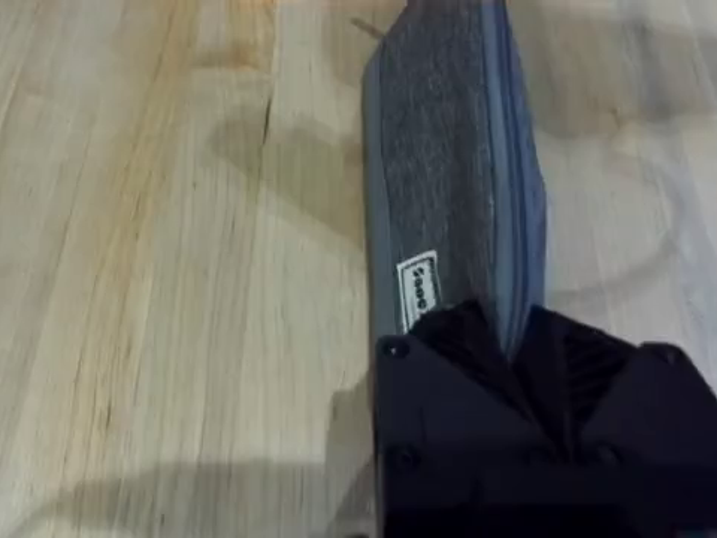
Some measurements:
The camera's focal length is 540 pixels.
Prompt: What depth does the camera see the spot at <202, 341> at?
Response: 25.4 cm

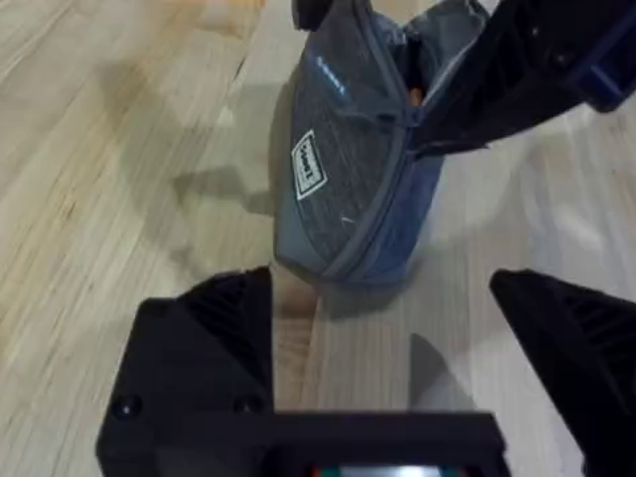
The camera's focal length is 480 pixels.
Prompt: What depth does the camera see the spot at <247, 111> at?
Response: 34.0 cm

